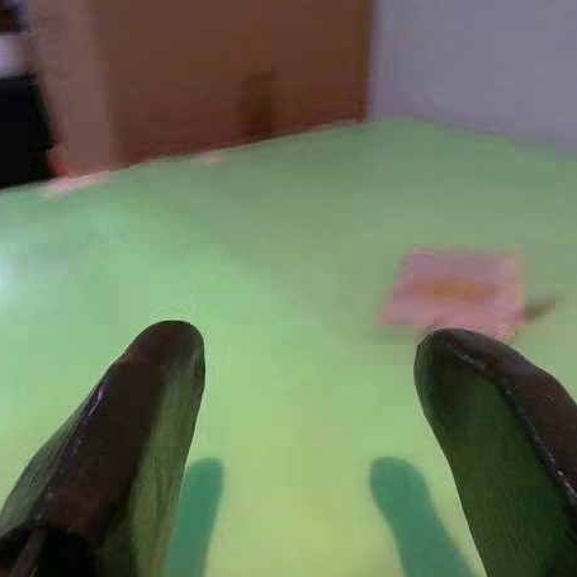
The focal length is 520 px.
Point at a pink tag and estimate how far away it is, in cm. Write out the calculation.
Position in the image: (469, 291)
Opposite edges: (395, 287), (522, 298)
Span in the image = √((522 − 395)² + (298 − 287)²) = 127 px
Real span ≈ 5.9 cm
Distance from the camera = focal length × real span / span in the image = 520 × 5.9 / 127 = 24.2 cm
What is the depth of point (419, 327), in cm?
22.2
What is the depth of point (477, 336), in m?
0.09
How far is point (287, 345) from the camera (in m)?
0.22
